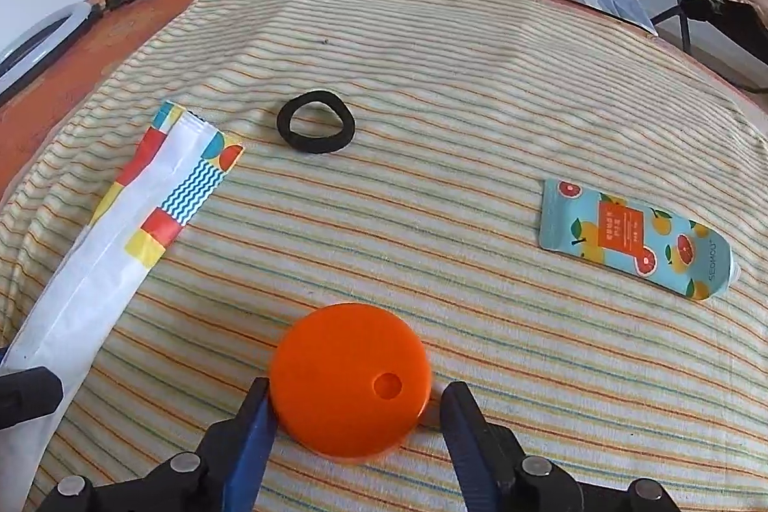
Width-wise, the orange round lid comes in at 4 cm.
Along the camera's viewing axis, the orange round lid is 10 cm out.
